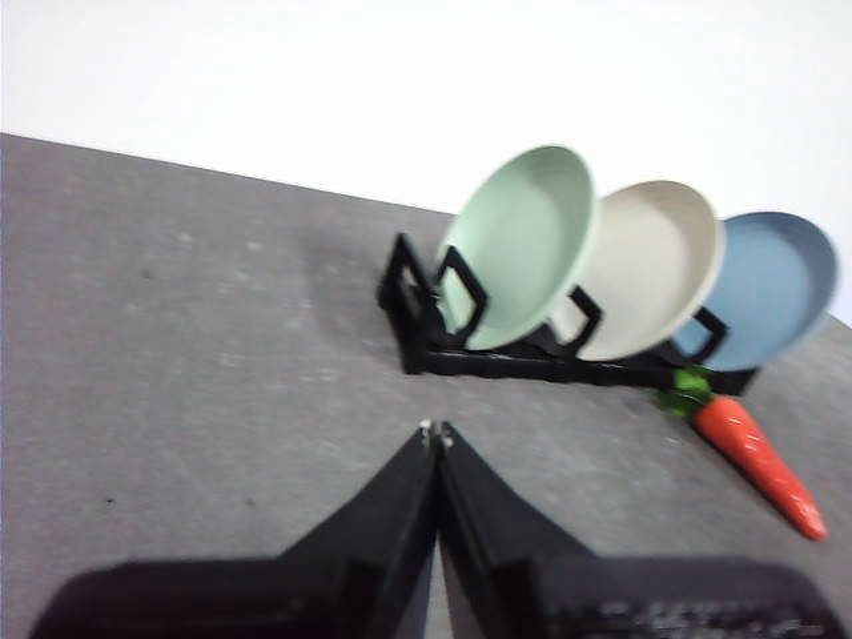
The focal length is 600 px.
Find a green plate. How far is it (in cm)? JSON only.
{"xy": [526, 242], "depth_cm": 55.5}
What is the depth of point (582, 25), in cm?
78.8
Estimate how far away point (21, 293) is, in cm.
45.2
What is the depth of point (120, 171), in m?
0.676
